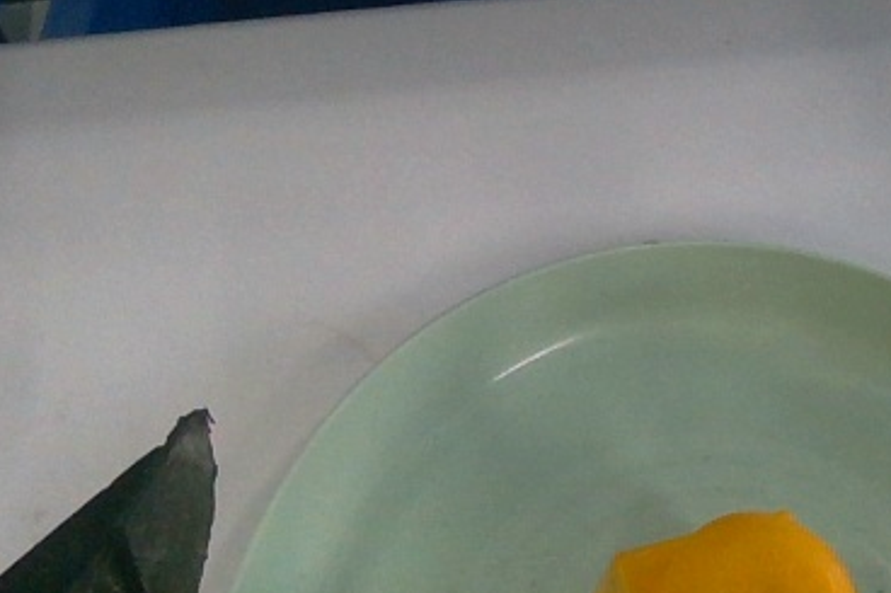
Q1. If the jaws kept going straight ahead, would they pass within 3 centimeters of the pale green plate seen at <621, 398>? True or false?
A1. False

Q2. Find the distance between the pale green plate seen at <621, 398> and the camera. Roughly is fine.
A2. Around 21 centimeters

